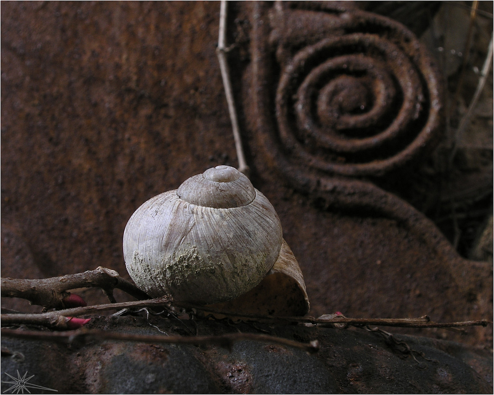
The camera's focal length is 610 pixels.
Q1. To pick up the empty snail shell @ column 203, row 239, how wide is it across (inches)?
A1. 1.3

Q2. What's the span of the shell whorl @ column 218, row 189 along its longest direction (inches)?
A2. 0.7

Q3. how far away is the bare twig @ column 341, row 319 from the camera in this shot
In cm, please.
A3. 14.2

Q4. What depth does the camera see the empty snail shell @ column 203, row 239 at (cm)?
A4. 12.6

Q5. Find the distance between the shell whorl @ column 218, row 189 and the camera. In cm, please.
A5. 13.2

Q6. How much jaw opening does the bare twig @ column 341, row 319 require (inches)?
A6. 0.1

